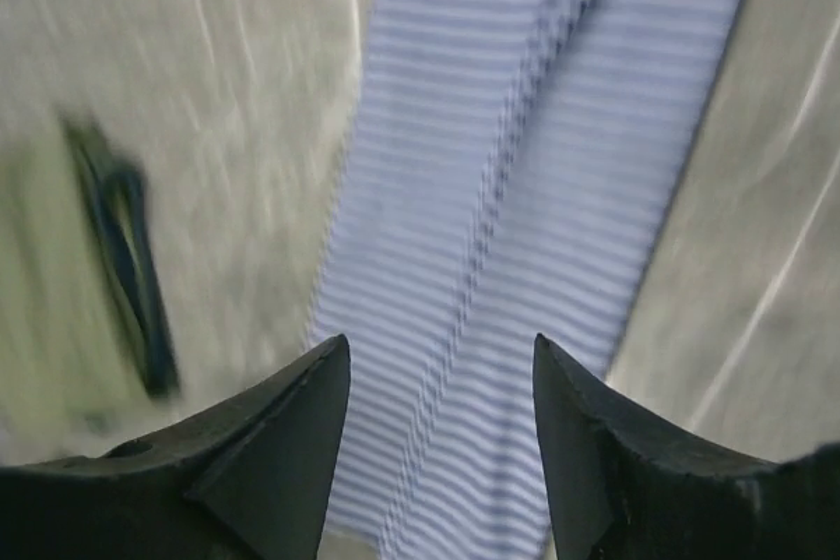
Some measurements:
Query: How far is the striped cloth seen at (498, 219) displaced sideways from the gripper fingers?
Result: Right by 1.0 inches
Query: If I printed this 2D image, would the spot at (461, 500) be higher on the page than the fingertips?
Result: No
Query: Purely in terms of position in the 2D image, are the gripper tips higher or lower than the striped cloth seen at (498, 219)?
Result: Lower
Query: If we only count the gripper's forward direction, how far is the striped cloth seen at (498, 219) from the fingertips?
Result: ~5.4 inches
